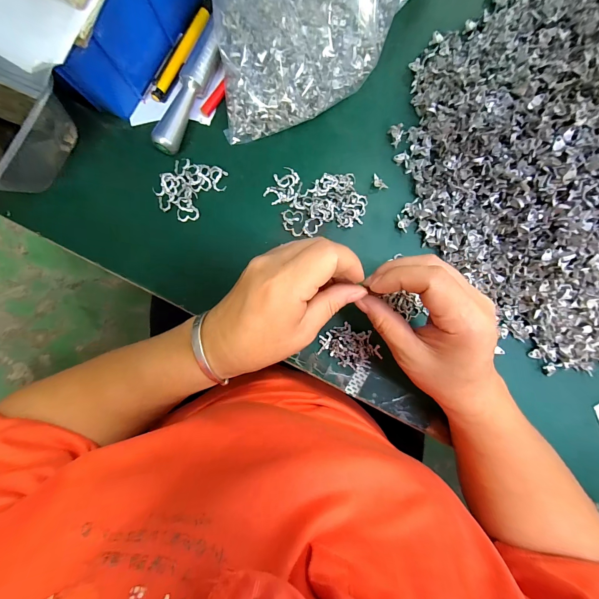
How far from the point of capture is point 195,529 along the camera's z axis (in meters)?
0.133

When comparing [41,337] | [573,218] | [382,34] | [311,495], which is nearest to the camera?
[311,495]

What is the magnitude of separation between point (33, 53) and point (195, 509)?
0.873 feet

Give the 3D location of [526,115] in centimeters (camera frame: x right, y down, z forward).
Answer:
(17.8, -14.4, 22.3)

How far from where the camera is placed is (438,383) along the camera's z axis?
18.7cm

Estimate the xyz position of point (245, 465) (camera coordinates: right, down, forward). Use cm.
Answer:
(-3.2, 9.9, 17.0)

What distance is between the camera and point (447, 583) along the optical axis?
15.8 centimetres

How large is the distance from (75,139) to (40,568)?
30.4cm

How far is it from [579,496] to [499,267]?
192mm

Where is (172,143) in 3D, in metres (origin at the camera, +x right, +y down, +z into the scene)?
(-0.109, -0.134, 0.245)

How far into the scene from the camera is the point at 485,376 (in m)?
0.187

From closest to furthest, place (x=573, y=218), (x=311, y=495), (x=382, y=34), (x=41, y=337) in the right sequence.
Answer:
(x=311, y=495), (x=573, y=218), (x=382, y=34), (x=41, y=337)

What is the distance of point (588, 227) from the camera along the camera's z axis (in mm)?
226

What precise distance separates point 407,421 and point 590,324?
7.16 inches

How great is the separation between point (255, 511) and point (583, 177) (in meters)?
0.323

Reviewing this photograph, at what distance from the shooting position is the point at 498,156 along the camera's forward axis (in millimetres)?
235

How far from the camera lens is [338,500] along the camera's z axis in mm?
181

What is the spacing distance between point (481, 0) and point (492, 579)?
0.462 metres

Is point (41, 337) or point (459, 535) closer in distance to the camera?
point (459, 535)

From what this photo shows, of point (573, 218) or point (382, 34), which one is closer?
point (573, 218)

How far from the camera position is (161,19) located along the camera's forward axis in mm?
235

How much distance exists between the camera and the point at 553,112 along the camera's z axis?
0.216 meters

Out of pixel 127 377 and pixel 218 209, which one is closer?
pixel 127 377
